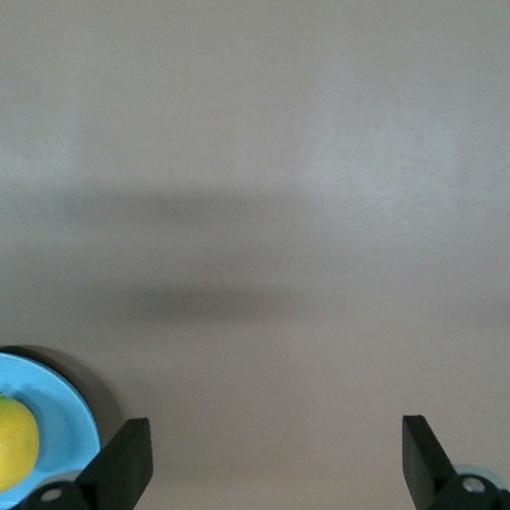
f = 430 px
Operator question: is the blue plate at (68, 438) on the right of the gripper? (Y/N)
N.

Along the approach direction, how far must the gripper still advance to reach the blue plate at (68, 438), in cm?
About 25 centimetres.

